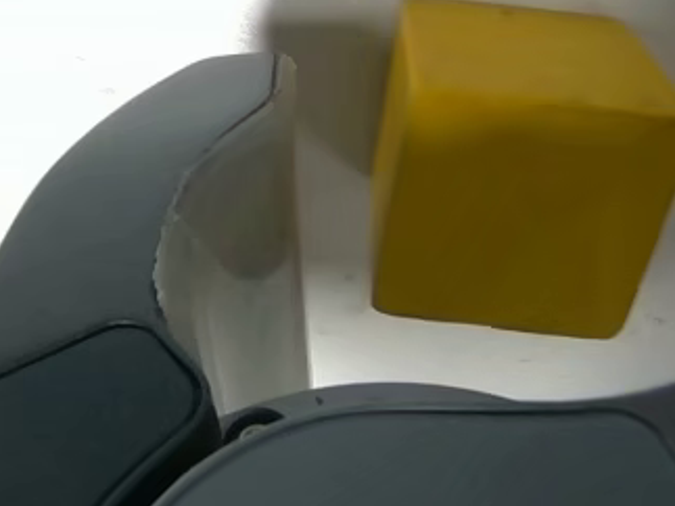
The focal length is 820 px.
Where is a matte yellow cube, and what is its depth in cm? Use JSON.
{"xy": [527, 164], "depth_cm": 11.6}
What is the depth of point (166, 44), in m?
0.155
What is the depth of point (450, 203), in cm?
12.0
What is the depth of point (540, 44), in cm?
13.0
